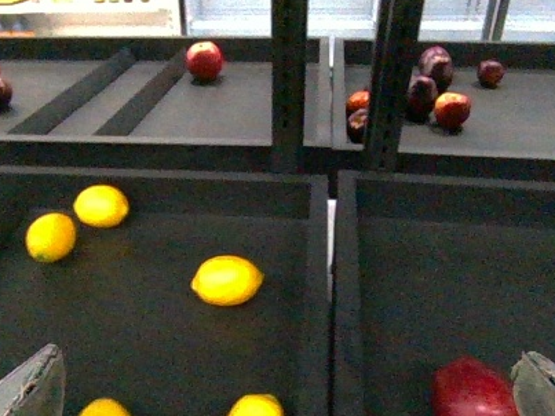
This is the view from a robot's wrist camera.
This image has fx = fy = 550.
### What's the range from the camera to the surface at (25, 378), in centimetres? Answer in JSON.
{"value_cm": 8.3}

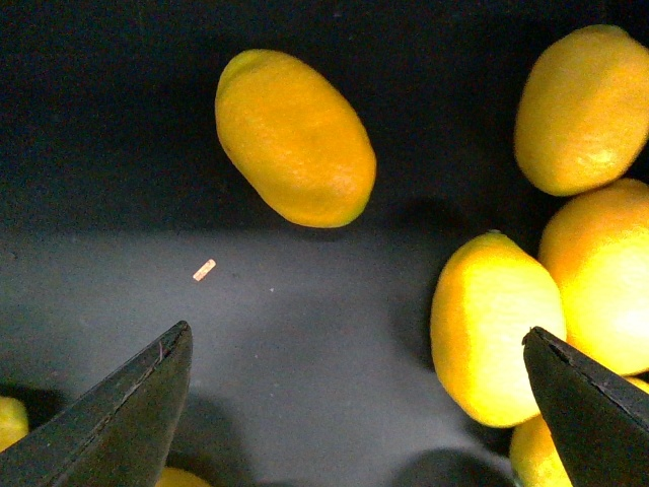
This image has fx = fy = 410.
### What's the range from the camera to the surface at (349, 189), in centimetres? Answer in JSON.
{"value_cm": 15.7}

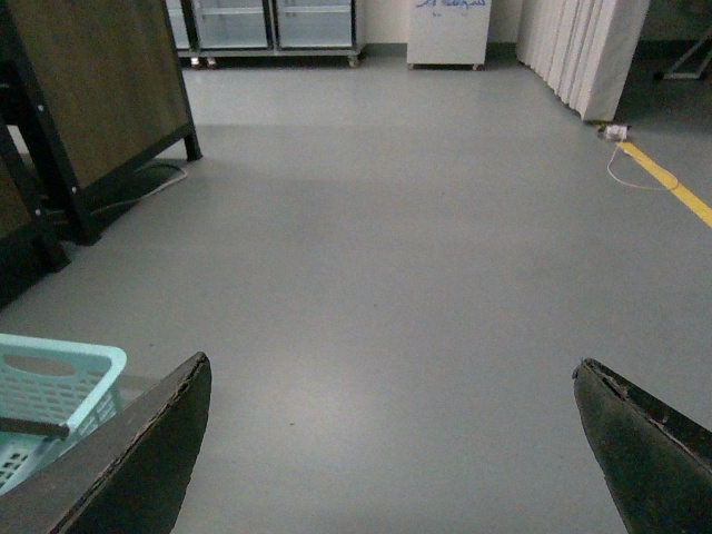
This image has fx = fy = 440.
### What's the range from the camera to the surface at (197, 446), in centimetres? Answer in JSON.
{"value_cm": 9.0}

